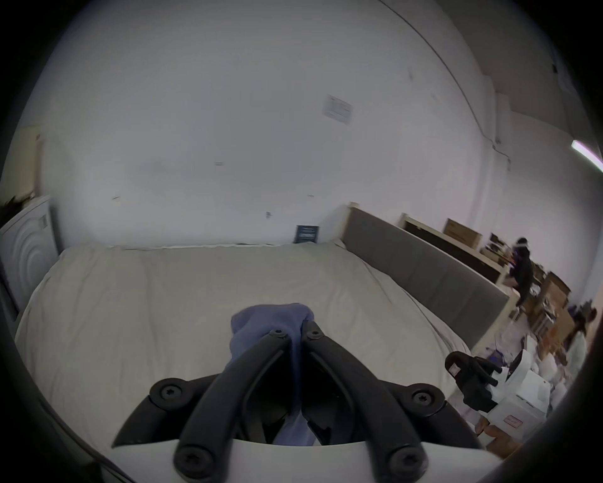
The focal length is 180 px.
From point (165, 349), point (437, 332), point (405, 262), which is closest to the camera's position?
point (165, 349)

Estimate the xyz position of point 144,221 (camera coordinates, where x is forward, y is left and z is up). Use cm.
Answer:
(76.3, 89.9, 11.9)

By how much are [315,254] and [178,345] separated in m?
0.89

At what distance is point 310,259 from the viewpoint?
1.06 m

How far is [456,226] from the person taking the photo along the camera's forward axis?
1.56 m

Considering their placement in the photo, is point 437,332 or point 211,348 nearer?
point 211,348

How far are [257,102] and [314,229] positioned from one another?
3.119 ft

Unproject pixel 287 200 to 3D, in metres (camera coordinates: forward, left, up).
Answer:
(1.154, 0.093, 0.275)

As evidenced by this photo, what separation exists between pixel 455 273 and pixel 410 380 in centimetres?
47.7

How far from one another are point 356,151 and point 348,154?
84 millimetres

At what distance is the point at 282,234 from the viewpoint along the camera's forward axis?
1238 millimetres

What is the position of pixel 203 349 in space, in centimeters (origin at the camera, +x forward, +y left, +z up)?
(40.2, 28.2, -30.5)

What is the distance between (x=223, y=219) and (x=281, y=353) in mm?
1053

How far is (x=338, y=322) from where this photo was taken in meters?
0.62

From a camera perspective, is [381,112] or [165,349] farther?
[381,112]

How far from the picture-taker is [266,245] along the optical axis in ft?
3.73

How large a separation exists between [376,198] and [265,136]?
1102 millimetres

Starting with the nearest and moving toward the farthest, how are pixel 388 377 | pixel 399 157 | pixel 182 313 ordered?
pixel 388 377 < pixel 182 313 < pixel 399 157

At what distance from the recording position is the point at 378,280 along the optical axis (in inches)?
35.28

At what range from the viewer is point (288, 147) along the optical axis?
996mm

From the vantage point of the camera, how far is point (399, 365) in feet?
1.51

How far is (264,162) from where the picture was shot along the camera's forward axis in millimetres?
974

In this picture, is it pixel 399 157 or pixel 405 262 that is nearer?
pixel 405 262
